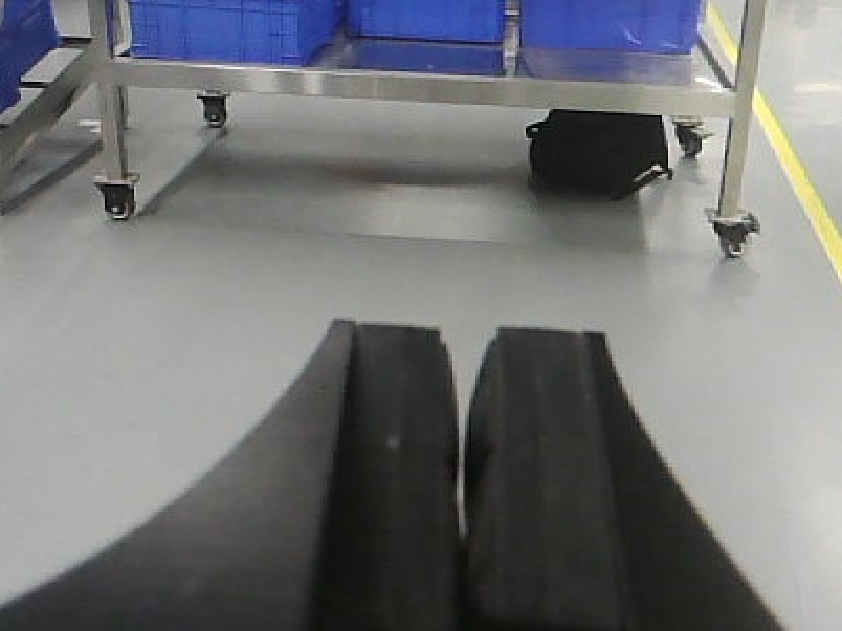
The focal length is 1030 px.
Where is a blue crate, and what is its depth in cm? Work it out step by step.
Position in the image: (606, 7)
Edges: (522, 4), (700, 12)
Size in pixels = √((700 - 522)² + (12 - 4)²) = 178 px
Actual size ≈ 44.1 cm
Depth = focal length × actual size / size in pixels = 1030 × 44.1 / 178 = 255.2 cm
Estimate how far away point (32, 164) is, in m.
2.745
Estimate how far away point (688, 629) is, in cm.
6.9
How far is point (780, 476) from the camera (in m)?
1.649
